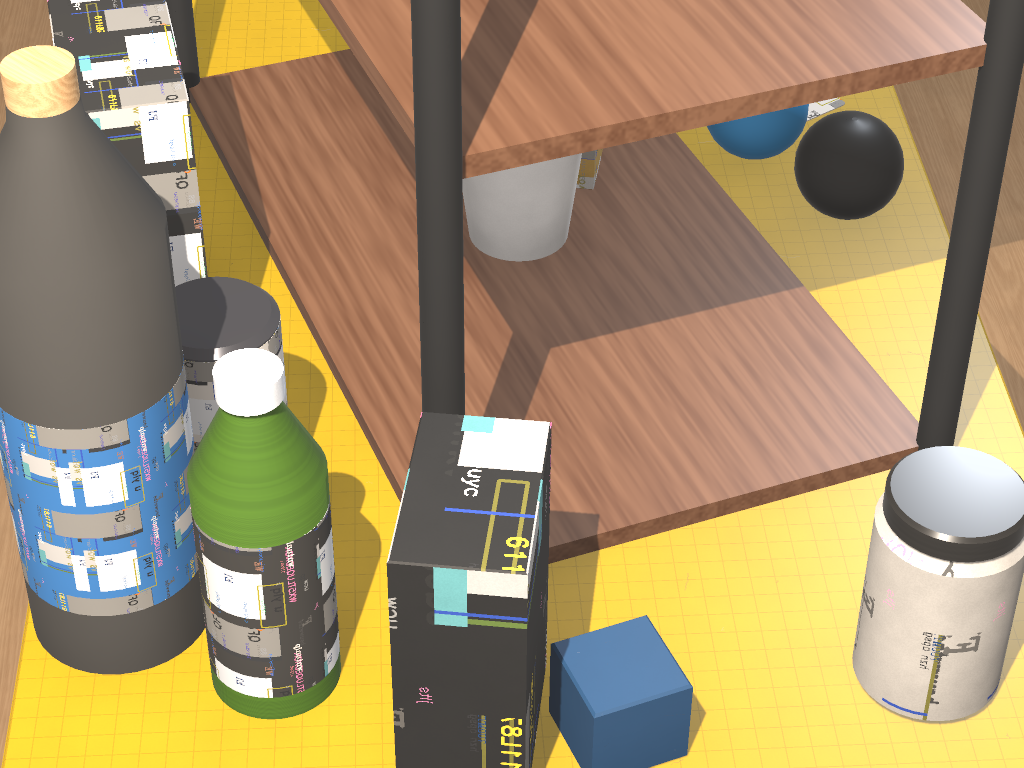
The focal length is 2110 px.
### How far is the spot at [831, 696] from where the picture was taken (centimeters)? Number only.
100.6

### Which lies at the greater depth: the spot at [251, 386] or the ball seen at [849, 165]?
ball seen at [849, 165]

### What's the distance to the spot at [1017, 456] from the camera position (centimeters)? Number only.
114.0

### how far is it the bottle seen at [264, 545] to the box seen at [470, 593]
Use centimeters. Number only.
11.1

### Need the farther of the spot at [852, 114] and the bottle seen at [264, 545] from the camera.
spot at [852, 114]

